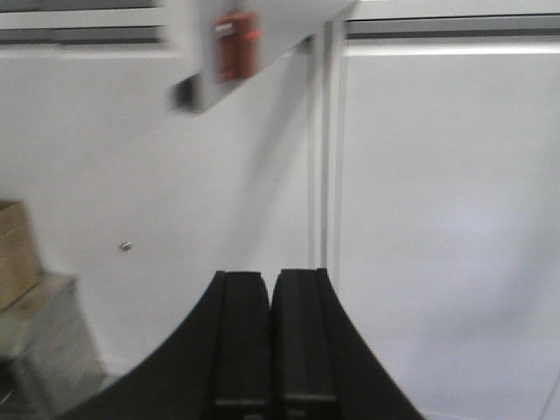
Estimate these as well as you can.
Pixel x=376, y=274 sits 81.9 centimeters from the camera.
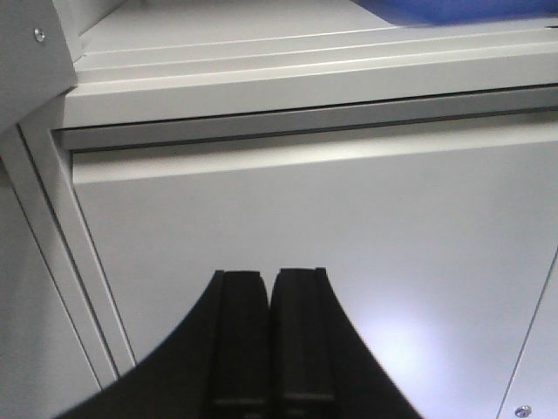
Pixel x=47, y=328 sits 41.6 centimeters from the camera.
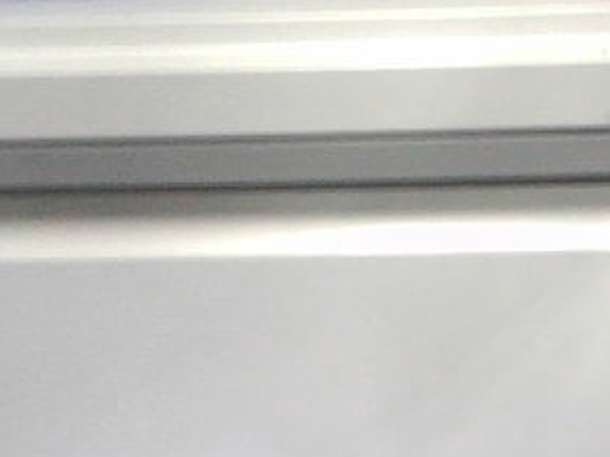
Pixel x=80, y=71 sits 36.3 centimeters from the camera.
